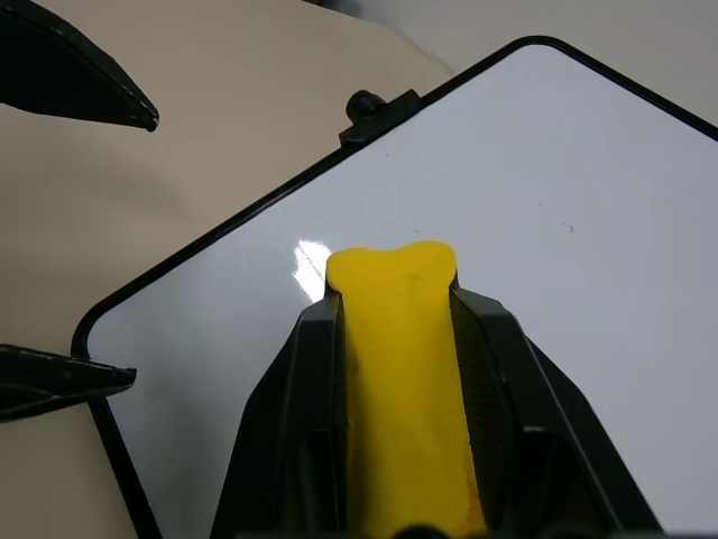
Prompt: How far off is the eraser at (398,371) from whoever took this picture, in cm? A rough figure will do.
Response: It's about 9 cm away.

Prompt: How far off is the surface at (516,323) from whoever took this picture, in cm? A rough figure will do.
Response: It's about 8 cm away.

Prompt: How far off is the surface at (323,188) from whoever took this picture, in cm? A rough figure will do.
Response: It's about 14 cm away.

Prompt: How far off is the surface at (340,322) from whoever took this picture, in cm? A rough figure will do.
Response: It's about 9 cm away.

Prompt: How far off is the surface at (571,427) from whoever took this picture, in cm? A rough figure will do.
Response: It's about 6 cm away.

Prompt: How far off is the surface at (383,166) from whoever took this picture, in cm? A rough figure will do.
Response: It's about 15 cm away.

